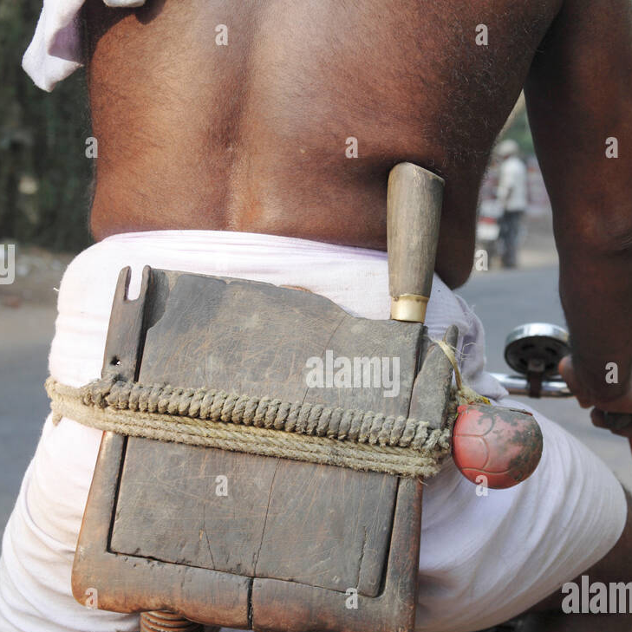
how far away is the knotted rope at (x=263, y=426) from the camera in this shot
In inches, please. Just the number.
42.5

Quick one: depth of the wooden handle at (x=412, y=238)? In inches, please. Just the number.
44.8

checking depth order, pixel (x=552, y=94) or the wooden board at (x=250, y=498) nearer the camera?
wooden board at (x=250, y=498)

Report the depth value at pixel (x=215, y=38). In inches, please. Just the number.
46.0

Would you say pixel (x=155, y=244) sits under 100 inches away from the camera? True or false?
true

